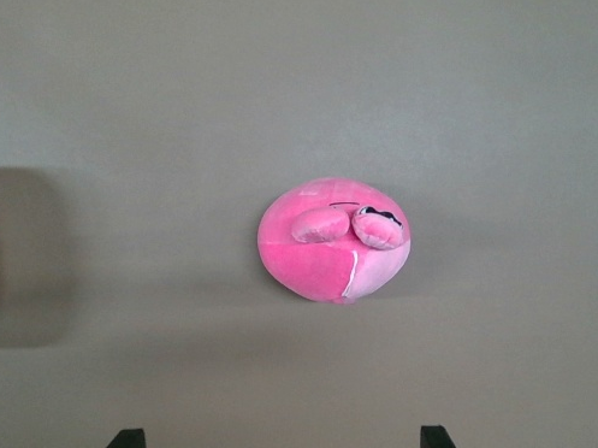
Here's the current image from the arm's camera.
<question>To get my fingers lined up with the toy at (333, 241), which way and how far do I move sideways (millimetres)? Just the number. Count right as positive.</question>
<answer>+35</answer>
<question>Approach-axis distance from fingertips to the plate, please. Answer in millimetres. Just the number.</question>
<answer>not found</answer>
